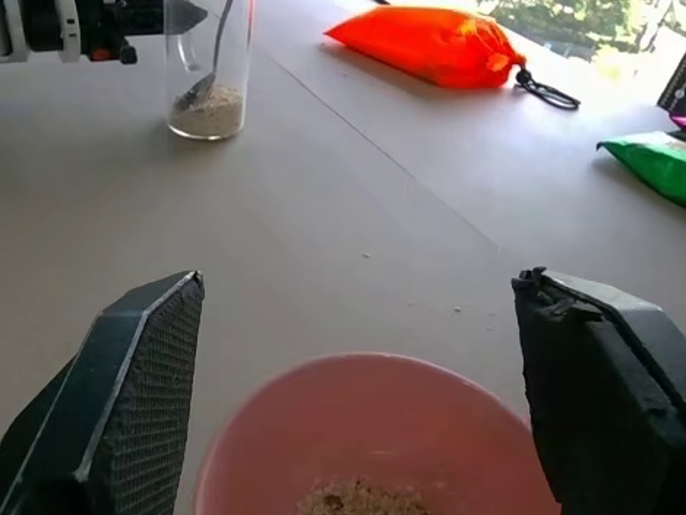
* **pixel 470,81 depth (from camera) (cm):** 60
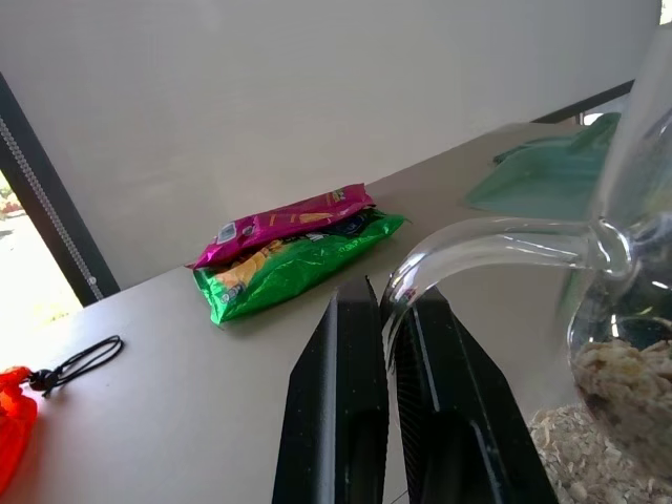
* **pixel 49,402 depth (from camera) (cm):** 31
